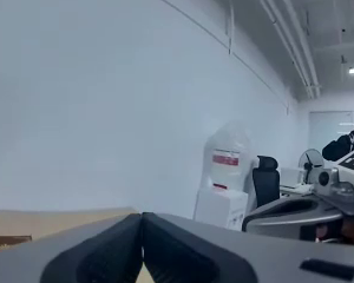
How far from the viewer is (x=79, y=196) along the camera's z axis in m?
0.753

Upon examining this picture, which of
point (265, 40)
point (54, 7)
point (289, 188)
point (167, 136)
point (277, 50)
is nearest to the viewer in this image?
point (54, 7)

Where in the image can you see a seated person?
(352, 136)

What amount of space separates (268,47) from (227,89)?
1.766 metres

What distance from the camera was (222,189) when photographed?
1.334 metres

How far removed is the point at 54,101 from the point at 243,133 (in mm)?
1230

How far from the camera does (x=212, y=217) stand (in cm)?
127.5

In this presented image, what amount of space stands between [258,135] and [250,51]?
1043 mm

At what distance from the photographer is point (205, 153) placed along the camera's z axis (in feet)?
4.658

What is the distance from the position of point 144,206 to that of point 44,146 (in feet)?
2.191

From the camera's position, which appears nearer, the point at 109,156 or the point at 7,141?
the point at 7,141

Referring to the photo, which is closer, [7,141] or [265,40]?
[7,141]

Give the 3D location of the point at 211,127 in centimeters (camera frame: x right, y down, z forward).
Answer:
(28.5, -10.8, 147.0)

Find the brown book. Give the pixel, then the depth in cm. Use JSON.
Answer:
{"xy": [1, 242], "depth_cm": 30.2}

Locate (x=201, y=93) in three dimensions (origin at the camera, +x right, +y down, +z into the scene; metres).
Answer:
(0.192, -0.362, 1.350)

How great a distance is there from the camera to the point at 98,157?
0.811m

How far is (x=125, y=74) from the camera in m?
0.881

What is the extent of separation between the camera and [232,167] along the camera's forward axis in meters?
1.302

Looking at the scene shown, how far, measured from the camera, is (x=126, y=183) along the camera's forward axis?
36.98 inches
